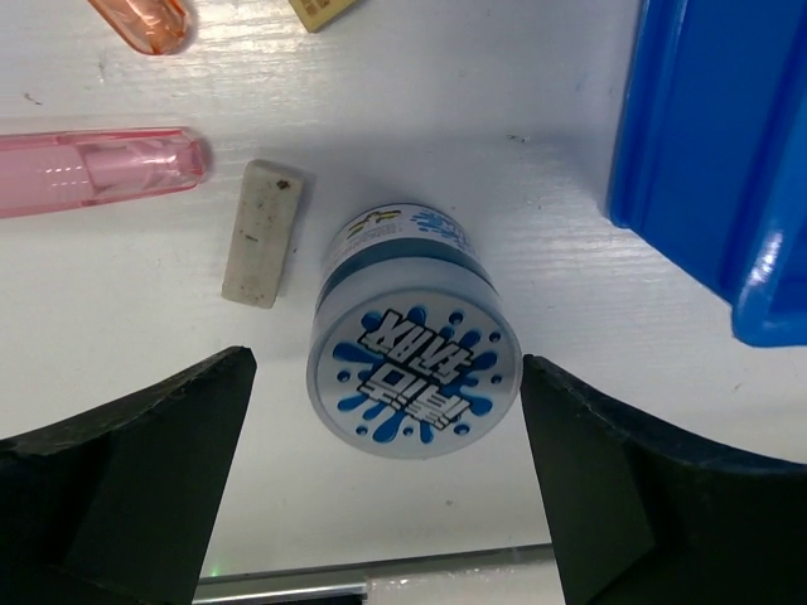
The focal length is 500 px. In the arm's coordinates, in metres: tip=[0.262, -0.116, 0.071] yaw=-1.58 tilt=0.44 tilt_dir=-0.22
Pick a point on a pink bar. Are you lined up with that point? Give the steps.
Pink bar: at (54, 170)
Going straight down, the gripper lands at: (383, 362)
Error right in the picture ~ -0.108 m
Error up in the picture ~ 0.049 m
Picture right, in the arm's axes = (cos(yaw), sin(yaw)) = (cos(-1.58), sin(-1.58)) = (-0.009, -1.000)
Picture up, in the arm's axes = (-sin(yaw), cos(yaw)) = (1.000, -0.009)
Move = error right * picture right + error up * picture up = -0.108 * (-0.009, -1.000) + 0.049 * (1.000, -0.009) = (0.050, 0.108) m
Goal = tip + move = (0.262, -0.116) + (0.050, 0.108) = (0.312, -0.008) m
Length of the move = sqrt(0.050**2 + 0.108**2) = 0.119 m
Lined up (within 0.02 m)? 0.119 >= 0.02, so no
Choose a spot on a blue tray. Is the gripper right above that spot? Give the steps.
Blue tray: at (710, 179)
Going straight down, the gripper lands at: (383, 362)
Error right in the picture ~ 0.090 m
Error up in the picture ~ 0.053 m
Picture right, in the arm's axes = (cos(yaw), sin(yaw)) = (cos(-1.58), sin(-1.58)) = (-0.009, -1.000)
Picture up, in the arm's axes = (-sin(yaw), cos(yaw)) = (1.000, -0.009)
Move = error right * picture right + error up * picture up = 0.090 * (-0.009, -1.000) + 0.053 * (1.000, -0.009) = (0.052, -0.090) m
Goal = tip + move = (0.262, -0.116) + (0.052, -0.090) = (0.314, -0.206) m
Length of the move = sqrt(0.052**2 + (-0.090)**2) = 0.104 m
Lined up (within 0.02 m)? 0.104 >= 0.02, so no
